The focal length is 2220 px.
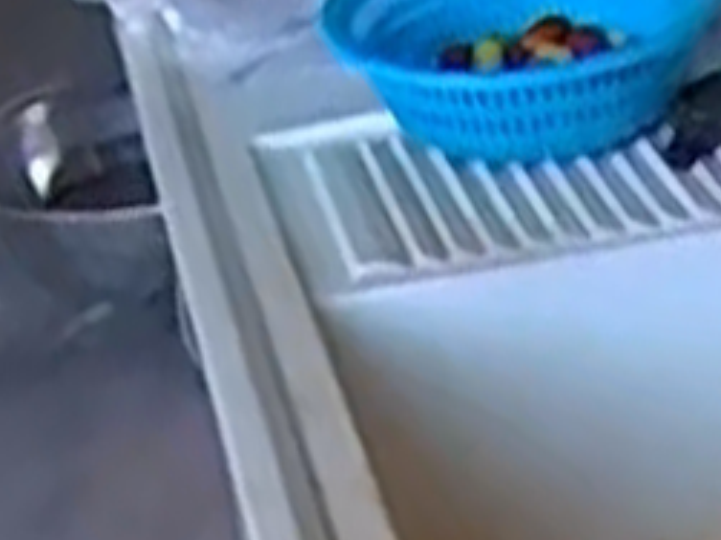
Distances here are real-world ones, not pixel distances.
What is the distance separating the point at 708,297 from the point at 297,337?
25.6 centimetres

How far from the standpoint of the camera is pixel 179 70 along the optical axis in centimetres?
162.7

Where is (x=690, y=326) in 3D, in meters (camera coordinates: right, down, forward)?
(0.197, 0.033, 1.323)

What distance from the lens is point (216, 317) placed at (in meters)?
1.24

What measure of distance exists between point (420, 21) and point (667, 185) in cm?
21.1

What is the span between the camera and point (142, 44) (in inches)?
63.56

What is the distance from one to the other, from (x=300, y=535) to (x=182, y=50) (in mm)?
712

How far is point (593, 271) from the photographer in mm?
1290

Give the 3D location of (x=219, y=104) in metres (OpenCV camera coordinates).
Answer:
(-0.095, -0.113, 1.552)

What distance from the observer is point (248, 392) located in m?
1.13

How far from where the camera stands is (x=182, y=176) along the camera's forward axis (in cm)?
144.4

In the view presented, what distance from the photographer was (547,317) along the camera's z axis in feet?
4.26

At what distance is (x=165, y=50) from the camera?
64.19 inches

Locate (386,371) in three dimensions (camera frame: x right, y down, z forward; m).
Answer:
(0.015, 0.058, 1.282)

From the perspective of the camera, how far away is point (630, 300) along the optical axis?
1.31m

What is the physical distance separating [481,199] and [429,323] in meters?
0.15
